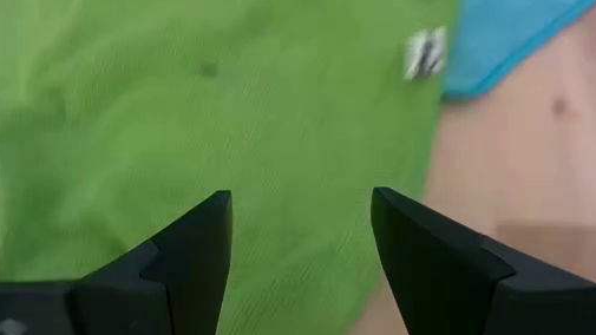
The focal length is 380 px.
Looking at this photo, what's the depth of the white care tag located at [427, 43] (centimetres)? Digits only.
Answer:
16.9
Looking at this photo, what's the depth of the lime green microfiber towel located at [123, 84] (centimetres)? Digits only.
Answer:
18.5
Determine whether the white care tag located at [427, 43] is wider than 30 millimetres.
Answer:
Nope.
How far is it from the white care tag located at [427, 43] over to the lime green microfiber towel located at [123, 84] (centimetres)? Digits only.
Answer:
14.3
